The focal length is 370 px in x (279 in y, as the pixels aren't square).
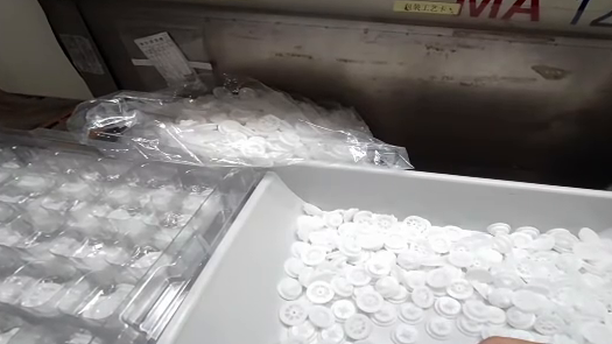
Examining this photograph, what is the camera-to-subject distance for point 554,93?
0.46 meters

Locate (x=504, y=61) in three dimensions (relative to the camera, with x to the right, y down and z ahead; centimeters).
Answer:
(25.0, -18.6, 43.9)

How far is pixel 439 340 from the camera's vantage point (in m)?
0.35

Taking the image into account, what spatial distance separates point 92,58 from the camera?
1.839ft

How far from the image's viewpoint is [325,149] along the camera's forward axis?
1.435 feet

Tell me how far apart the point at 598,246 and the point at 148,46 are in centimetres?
65.4

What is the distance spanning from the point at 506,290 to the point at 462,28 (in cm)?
39.3

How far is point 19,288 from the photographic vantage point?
1.054 ft

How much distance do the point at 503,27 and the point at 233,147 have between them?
14.39 inches

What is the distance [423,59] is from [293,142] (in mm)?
222

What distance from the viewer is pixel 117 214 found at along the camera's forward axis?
389 mm

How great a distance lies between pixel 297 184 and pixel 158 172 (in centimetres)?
15.1

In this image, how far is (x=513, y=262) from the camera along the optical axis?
40.0 centimetres

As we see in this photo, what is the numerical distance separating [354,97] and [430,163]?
204mm

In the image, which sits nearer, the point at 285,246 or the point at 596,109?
the point at 285,246

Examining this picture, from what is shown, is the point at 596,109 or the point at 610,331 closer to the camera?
the point at 610,331

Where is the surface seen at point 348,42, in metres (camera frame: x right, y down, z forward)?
(0.056, -0.219, 0.465)

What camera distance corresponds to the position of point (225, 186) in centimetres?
38.6

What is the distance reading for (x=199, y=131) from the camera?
44.8 cm

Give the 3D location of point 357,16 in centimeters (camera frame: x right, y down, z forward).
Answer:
(6.2, -24.7, 43.3)
